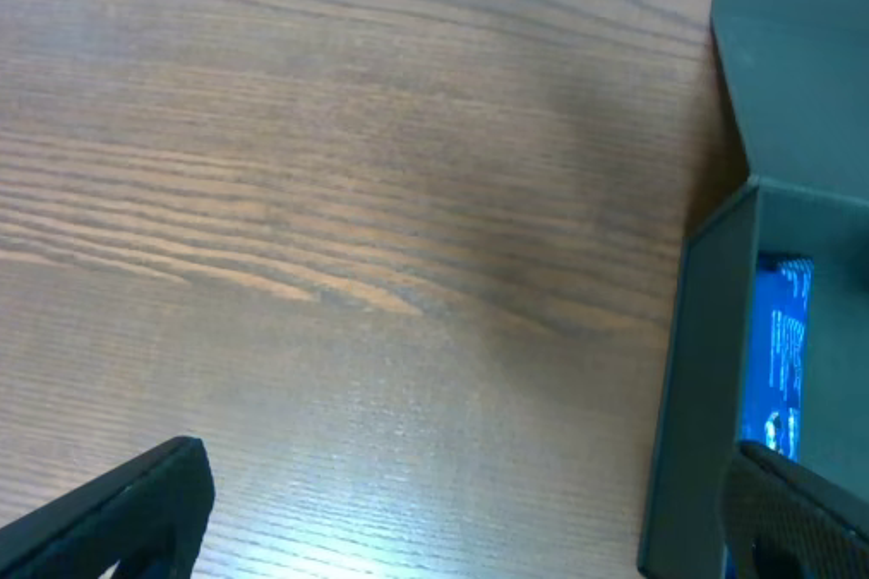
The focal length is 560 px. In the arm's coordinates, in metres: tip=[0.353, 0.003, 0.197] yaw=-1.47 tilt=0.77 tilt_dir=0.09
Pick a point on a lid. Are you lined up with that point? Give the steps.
Lid: at (863, 41)
Spot straight below the gripper: (454, 456)
Error right in the picture: about 0.266 m
Error up in the picture: about 0.263 m
Picture right, in the arm's axes = (cos(yaw), sin(yaw)) = (cos(-1.47), sin(-1.47)) = (0.101, -0.995)
Picture up, in the arm's axes = (-sin(yaw), cos(yaw)) = (0.995, 0.101)
Move = error right * picture right + error up * picture up = 0.266 * (0.101, -0.995) + 0.263 * (0.995, 0.101) = (0.289, -0.238) m
Target = tip + move = (0.353, 0.003) + (0.289, -0.238) = (0.642, -0.235) m
Distance to move = sqrt(0.289^2 + (-0.238)^2) = 0.374 m
Lined up (within 0.02 m)? 0.374 >= 0.02, so no
